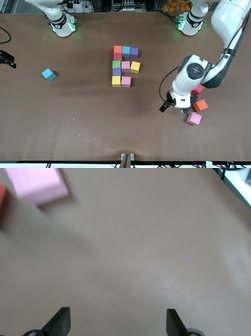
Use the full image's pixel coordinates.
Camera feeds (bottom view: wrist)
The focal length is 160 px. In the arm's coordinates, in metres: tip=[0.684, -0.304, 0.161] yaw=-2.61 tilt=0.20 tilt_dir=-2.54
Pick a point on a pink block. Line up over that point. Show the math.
Pink block: at (32, 172)
Where the gripper would land: (107, 281)
Offset right in the image ~ -0.106 m
Offset up in the image ~ 0.177 m
Image right, in the arm's axes = (cos(yaw), sin(yaw)) = (cos(-2.61), sin(-2.61)) = (-0.862, -0.507)
Image up, in the arm's axes = (-sin(yaw), cos(yaw)) = (0.507, -0.862)
Move = offset right * image right + offset up * image up = -0.106 * (-0.862, -0.507) + 0.177 * (0.507, -0.862) = (0.181, -0.099) m
New position = tip + move = (0.684, -0.304) + (0.181, -0.099) = (0.865, -0.403) m
Distance to move = sqrt(0.181**2 + (-0.099)**2) = 0.206 m
Lined up before moving (within 0.02 m)? 0.206 >= 0.02, so no
